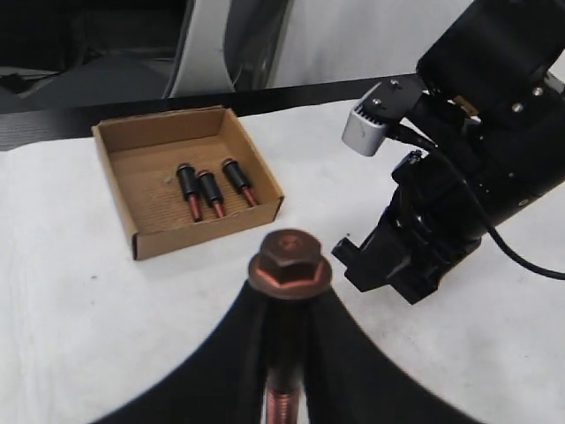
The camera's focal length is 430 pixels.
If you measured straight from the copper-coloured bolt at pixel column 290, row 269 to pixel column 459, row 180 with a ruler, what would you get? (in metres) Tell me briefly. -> 0.20 m
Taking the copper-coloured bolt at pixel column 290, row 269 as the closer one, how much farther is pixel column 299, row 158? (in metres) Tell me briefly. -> Roughly 0.46 m farther from the camera.
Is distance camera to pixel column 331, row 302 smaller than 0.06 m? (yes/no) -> No.
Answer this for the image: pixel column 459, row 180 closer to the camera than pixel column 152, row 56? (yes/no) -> Yes.
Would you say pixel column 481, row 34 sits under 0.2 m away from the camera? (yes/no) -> No.
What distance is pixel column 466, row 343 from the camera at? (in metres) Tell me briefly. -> Approximately 0.43 m.
